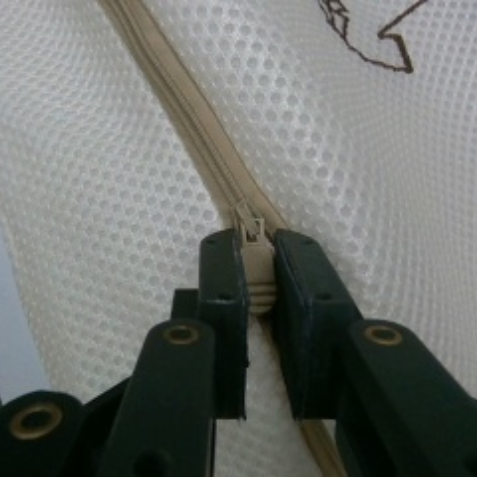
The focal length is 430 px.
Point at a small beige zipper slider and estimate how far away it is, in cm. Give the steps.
Pixel: (257, 251)
Opposite edges: (251, 210), (265, 310)
Size in the image = √((265 − 251)² + (310 − 210)²) = 101 px
Physical size ≈ 2.4 cm
Depth = focal length × physical size ÷ size in the image = 430 × 2.4 ÷ 101 = 10.2 cm
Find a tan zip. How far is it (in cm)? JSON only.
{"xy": [245, 207], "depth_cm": 10.2}
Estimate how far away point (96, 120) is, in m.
0.136
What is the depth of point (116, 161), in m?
0.126
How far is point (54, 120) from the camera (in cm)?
14.2
